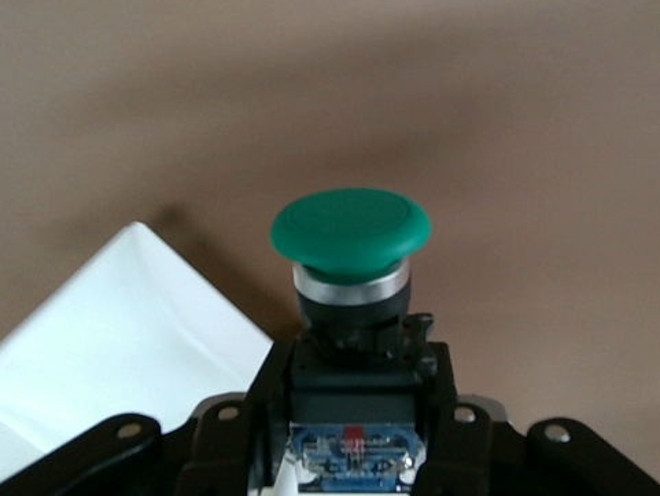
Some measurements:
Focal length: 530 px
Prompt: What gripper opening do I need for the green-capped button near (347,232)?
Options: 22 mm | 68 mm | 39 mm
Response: 39 mm

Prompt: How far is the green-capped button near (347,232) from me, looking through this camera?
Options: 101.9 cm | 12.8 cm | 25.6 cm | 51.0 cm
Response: 12.8 cm

